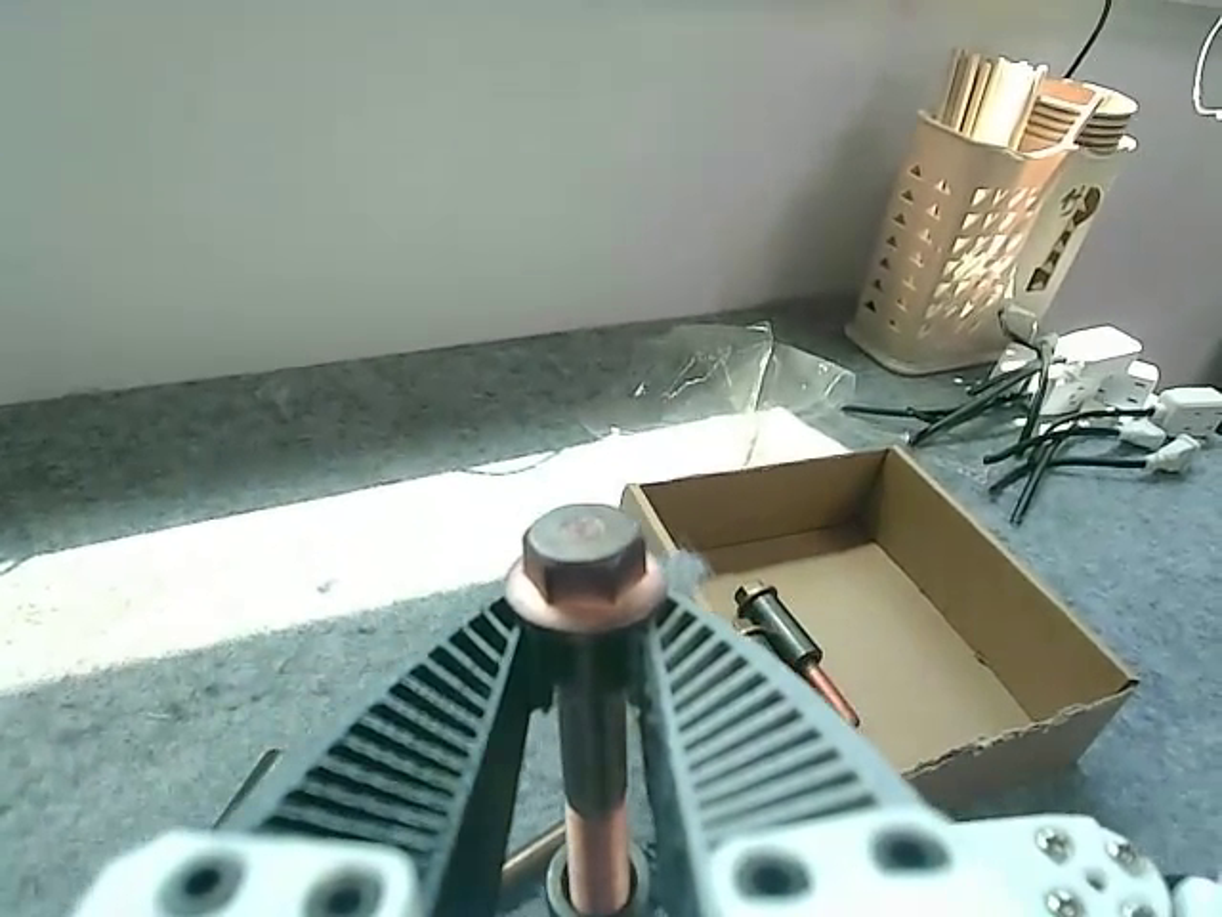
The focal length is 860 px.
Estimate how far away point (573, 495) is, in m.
0.44
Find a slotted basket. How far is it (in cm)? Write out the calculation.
Pixel: (991, 209)
Endpoints: (913, 373), (987, 146)
Apparent size = sqrt((987 - 913)**2 + (373 - 146)**2) = 239 px
Real size ~ 15.3 cm
Distance = focal length * real size / apparent size = 860 * 15.3 / 239 = 55.1 cm
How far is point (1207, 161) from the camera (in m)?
0.79
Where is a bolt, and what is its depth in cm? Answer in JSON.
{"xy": [585, 572], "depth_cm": 10.8}
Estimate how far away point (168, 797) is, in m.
0.28
